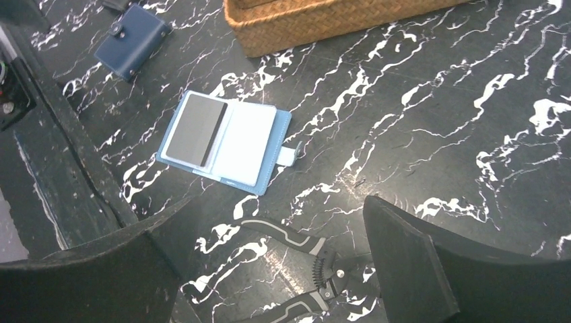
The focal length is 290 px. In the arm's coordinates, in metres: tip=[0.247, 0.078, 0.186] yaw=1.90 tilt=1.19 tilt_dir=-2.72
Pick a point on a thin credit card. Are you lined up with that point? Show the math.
Thin credit card: pixel (193, 137)
Where the gripper would land, going straight down: (313, 228)
Offset right in the image ≈ -0.141 m
Offset up in the image ≈ 0.112 m
Image right, in the arm's axes = (cos(yaw), sin(yaw)) = (cos(1.90), sin(1.90)) = (-0.323, 0.946)
Image up, in the arm's axes = (-sin(yaw), cos(yaw)) = (-0.946, -0.323)
Move = offset right · image right + offset up · image up = -0.141 · (-0.323, 0.946) + 0.112 · (-0.946, -0.323) = (-0.060, -0.170) m
New position = tip + move = (0.247, 0.078) + (-0.060, -0.170) = (0.187, -0.092) m
Length of the move = √((-0.060)² + (-0.170)²) = 0.180 m
Lined up (within 0.02 m)? 0.180 ≥ 0.02, so no
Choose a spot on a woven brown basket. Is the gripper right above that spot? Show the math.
Woven brown basket: pixel (278, 25)
Where the gripper would land, going straight down: (313, 228)
Offset right in the image ≈ -0.025 m
Offset up in the image ≈ 0.224 m
Image right, in the arm's axes = (cos(yaw), sin(yaw)) = (cos(1.90), sin(1.90)) = (-0.323, 0.946)
Image up, in the arm's axes = (-sin(yaw), cos(yaw)) = (-0.946, -0.323)
Move = offset right · image right + offset up · image up = -0.025 · (-0.323, 0.946) + 0.224 · (-0.946, -0.323) = (-0.204, -0.096) m
New position = tip + move = (0.247, 0.078) + (-0.204, -0.096) = (0.043, -0.018) m
Length of the move = √((-0.204)² + (-0.096)²) = 0.225 m
Lined up (within 0.02 m)? 0.225 ≥ 0.02, so no
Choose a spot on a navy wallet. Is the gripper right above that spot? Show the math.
Navy wallet: pixel (137, 33)
Where the gripper would land, going straight down: (313, 228)
Offset right in the image ≈ -0.244 m
Offset up in the image ≈ 0.284 m
Image right, in the arm's axes = (cos(yaw), sin(yaw)) = (cos(1.90), sin(1.90)) = (-0.323, 0.946)
Image up, in the arm's axes = (-sin(yaw), cos(yaw)) = (-0.946, -0.323)
Move = offset right · image right + offset up · image up = -0.244 · (-0.323, 0.946) + 0.284 · (-0.946, -0.323) = (-0.190, -0.323) m
New position = tip + move = (0.247, 0.078) + (-0.190, -0.323) = (0.057, -0.245) m
Length of the move = √((-0.190)² + (-0.323)²) = 0.375 m
Lined up (within 0.02 m)? 0.375 ≥ 0.02, so no
